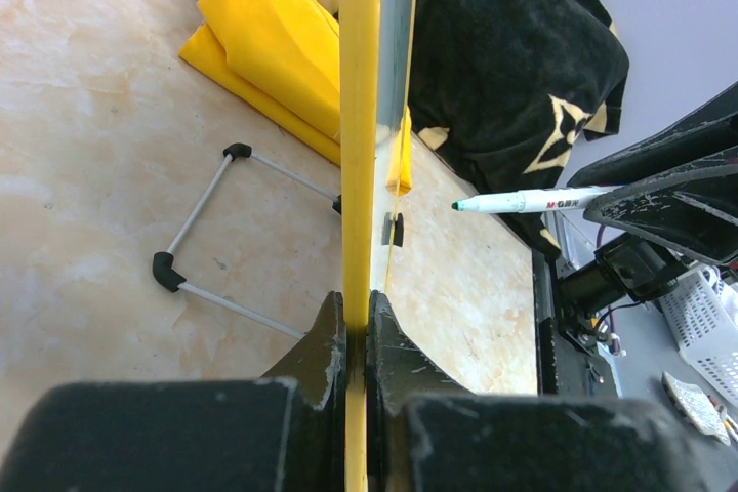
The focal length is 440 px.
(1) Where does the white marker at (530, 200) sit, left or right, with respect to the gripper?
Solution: Right.
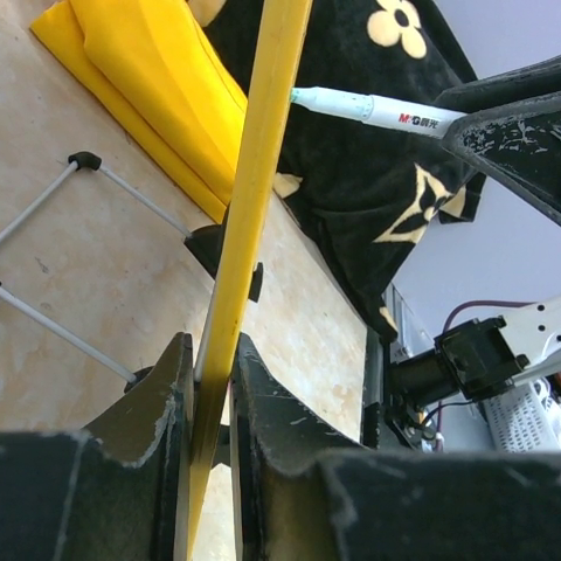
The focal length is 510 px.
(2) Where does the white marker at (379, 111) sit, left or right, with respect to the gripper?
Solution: Right.
